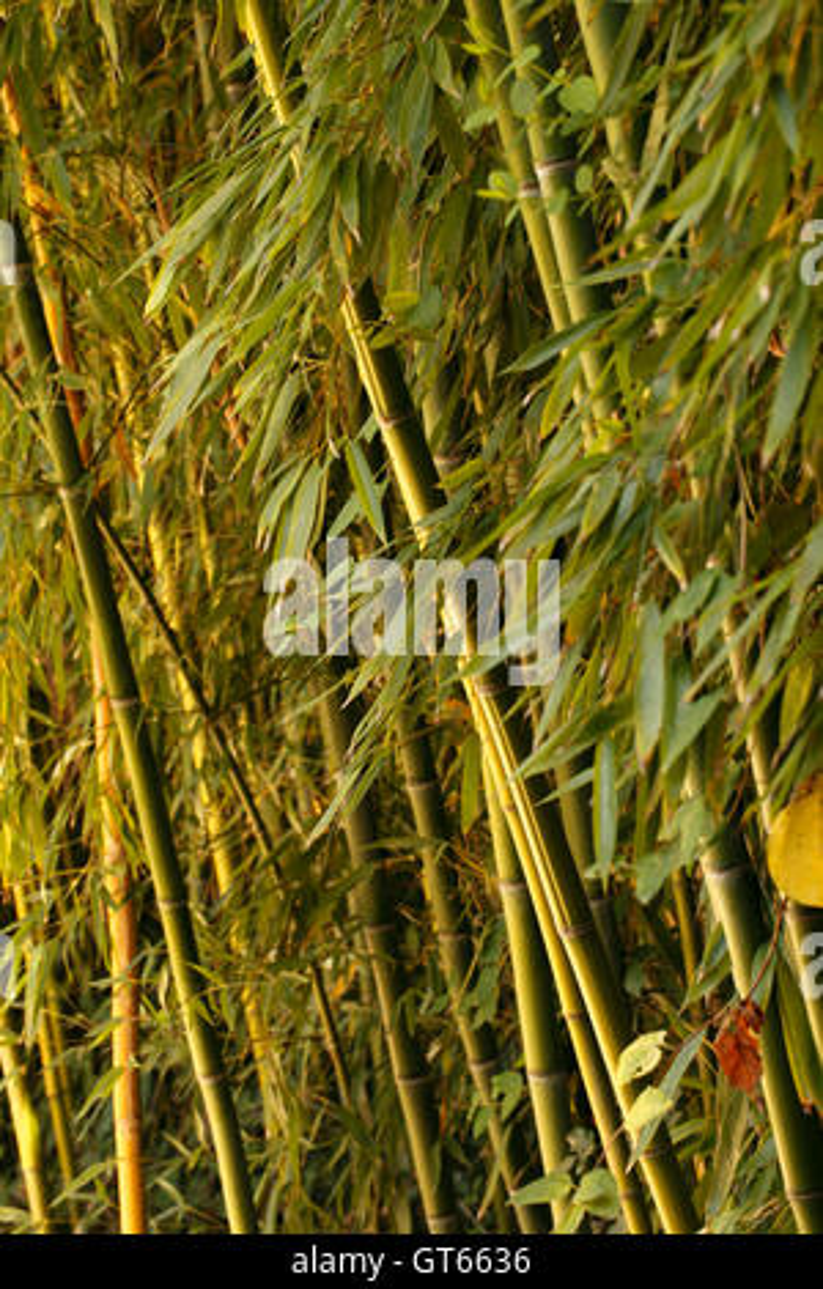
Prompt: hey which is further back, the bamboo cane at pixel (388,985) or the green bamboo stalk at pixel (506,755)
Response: bamboo cane

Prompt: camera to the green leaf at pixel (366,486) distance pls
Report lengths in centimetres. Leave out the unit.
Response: 262.9

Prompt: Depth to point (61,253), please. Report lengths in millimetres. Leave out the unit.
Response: 3336

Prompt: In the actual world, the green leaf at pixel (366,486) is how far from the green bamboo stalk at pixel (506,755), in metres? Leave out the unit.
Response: 0.300

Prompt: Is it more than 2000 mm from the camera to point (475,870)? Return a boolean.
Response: True

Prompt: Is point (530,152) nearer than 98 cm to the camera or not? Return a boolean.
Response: False

